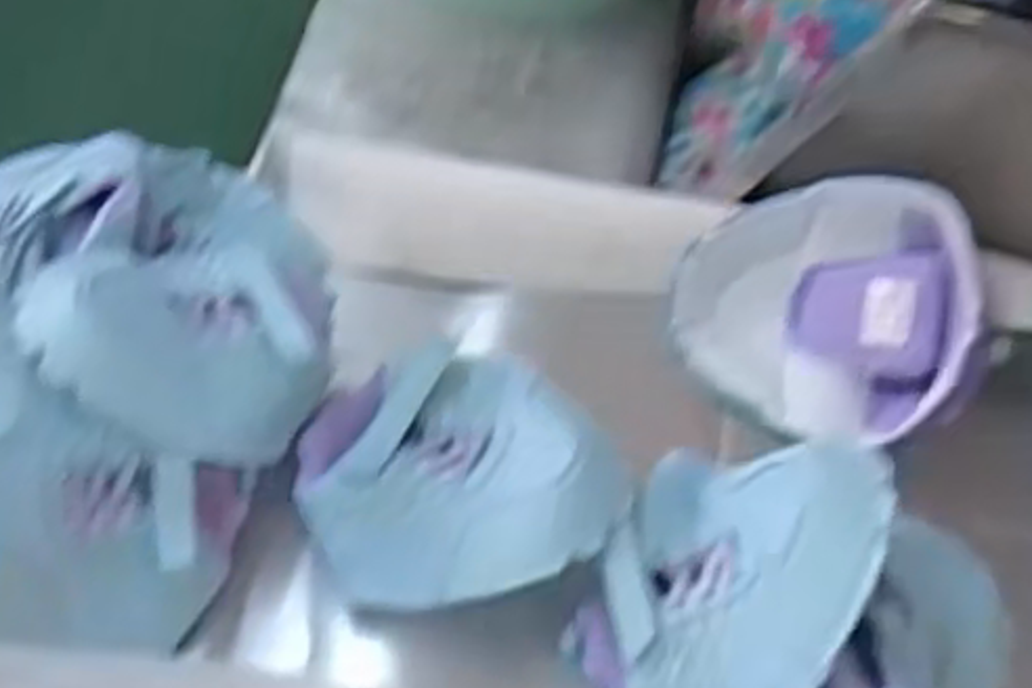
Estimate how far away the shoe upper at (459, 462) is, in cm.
68.9
